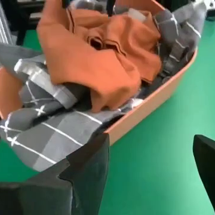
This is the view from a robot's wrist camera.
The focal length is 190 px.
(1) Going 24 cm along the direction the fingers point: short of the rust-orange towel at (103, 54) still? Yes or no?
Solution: no
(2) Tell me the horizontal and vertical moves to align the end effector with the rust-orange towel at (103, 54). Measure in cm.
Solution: 4.6 left, 3.6 up
